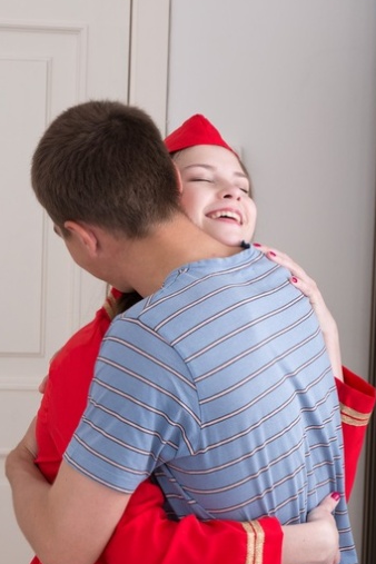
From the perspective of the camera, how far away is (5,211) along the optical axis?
2.45 m

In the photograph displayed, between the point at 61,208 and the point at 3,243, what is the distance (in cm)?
144

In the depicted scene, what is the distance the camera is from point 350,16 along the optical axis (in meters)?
2.49

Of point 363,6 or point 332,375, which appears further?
point 363,6

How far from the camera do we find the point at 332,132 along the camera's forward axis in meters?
2.49

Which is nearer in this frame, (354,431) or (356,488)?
(354,431)

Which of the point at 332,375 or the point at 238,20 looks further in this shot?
the point at 238,20

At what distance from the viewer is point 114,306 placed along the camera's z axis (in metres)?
1.23

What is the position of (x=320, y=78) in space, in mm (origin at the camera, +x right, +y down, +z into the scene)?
(371, -568, 2487)

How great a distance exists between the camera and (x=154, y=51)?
95.6 inches

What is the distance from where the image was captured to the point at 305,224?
249 centimetres

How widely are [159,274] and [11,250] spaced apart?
1461 millimetres

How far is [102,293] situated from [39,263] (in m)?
0.20

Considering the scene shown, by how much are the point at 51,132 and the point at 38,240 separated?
1.40 m

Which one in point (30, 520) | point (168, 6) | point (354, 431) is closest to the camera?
point (30, 520)

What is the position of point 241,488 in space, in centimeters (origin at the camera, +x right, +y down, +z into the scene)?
(6, 23, 100)

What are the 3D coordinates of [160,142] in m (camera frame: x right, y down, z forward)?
(-0.03, -0.17, 1.08)

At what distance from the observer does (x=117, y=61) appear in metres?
2.45

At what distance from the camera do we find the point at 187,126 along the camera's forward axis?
133cm

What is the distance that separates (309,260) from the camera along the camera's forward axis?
2496 mm

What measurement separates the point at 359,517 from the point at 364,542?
0.07 m

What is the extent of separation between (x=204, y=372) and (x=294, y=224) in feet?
5.17

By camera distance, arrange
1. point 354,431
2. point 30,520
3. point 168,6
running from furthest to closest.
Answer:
point 168,6, point 354,431, point 30,520
